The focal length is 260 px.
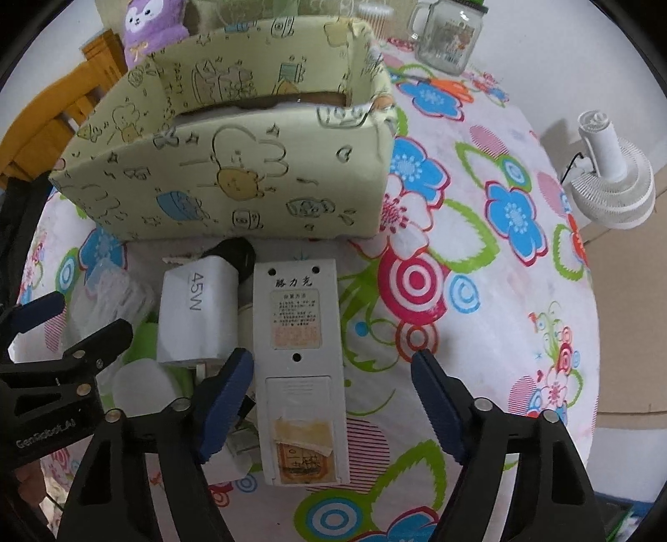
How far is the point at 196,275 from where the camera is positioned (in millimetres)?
124

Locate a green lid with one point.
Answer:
(477, 2)

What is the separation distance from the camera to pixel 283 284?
0.128 m

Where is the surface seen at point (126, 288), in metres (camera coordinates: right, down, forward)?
(-0.135, 0.002, 0.130)

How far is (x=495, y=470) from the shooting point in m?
0.042

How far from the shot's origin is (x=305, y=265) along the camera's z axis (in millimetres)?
131

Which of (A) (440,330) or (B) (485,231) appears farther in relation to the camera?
(B) (485,231)

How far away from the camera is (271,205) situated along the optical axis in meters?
0.119

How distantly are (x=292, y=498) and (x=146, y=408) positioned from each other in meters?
0.105

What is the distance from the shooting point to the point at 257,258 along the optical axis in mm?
159

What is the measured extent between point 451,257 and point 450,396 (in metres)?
0.116

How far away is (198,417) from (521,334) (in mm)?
206

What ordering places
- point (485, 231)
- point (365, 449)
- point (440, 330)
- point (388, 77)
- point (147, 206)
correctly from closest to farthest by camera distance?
point (388, 77) < point (147, 206) < point (365, 449) < point (440, 330) < point (485, 231)

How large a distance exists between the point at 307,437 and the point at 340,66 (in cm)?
25.6

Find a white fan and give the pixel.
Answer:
(613, 179)

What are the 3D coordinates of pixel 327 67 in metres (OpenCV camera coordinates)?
(-0.003, -0.179, 0.154)

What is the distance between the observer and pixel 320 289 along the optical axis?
0.127 metres

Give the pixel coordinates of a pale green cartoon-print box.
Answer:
(234, 183)

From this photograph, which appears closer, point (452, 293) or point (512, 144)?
point (452, 293)

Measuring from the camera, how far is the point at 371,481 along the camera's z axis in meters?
0.125
